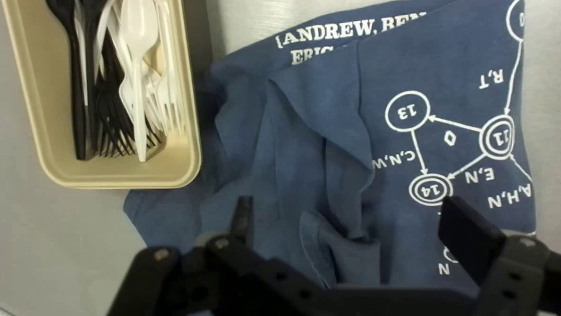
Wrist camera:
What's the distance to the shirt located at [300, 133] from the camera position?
252mm
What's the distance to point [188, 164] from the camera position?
266mm
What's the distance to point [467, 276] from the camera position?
249mm
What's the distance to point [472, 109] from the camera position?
220mm
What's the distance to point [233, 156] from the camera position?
275mm
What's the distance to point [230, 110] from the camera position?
271mm
